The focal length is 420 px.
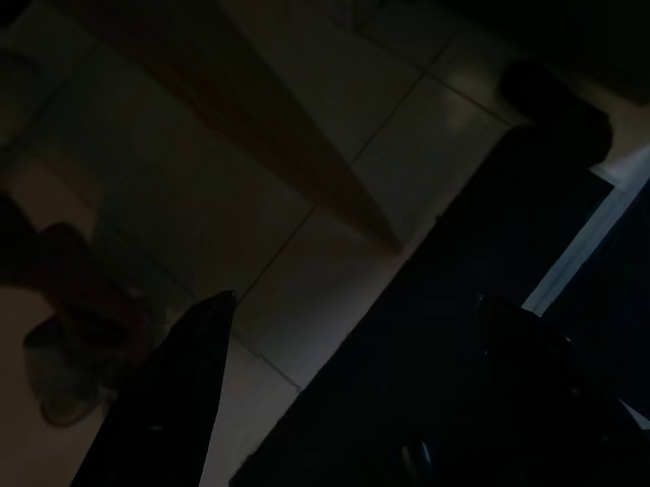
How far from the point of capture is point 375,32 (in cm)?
75.0

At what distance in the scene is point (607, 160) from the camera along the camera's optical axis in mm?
664

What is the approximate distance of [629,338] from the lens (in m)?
0.609

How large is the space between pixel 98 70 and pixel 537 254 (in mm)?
908

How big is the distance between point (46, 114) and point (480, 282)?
2.977 feet

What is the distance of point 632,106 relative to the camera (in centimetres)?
66.7

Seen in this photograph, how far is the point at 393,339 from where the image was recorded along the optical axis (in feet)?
2.076

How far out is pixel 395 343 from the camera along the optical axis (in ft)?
2.072

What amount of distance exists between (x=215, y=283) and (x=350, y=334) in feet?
0.771

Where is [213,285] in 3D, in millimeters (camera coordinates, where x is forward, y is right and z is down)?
(682, -187, 72)

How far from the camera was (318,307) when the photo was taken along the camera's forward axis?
0.655m

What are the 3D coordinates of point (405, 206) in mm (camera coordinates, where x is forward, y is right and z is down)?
(674, 126, -58)

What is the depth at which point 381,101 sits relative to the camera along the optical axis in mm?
719

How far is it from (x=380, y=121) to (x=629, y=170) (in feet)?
1.328

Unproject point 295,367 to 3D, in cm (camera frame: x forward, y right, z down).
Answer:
(64.1, -5.1, 19.4)

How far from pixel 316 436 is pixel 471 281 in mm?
333

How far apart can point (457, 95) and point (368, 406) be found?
53.0cm

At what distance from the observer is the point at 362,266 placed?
0.660m
